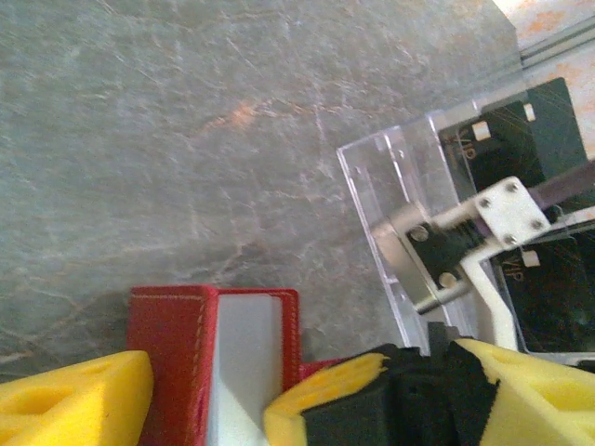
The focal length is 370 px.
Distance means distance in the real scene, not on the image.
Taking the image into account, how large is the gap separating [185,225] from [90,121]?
5.8 cm

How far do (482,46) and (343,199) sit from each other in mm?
403

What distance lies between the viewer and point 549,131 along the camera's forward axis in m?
0.238

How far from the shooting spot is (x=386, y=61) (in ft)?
1.038

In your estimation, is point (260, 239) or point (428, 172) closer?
point (260, 239)

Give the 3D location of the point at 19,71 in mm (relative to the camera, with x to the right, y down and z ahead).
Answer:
(-103, -57, 136)

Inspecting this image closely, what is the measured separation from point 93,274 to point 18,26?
0.324 feet

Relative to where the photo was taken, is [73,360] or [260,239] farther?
[260,239]

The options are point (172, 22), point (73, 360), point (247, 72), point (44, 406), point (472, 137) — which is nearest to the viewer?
point (44, 406)

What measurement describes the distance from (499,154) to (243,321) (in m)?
0.199

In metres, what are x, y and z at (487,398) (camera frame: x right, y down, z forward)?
(0.040, 0.036, 0.074)

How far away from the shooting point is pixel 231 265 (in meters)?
0.182

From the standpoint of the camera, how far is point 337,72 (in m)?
0.266

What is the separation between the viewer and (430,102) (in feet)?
1.182

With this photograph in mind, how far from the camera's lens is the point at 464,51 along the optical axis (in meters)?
0.445

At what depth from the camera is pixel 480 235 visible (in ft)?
0.403

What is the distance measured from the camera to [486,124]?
9.54 inches

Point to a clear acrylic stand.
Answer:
[400, 177]
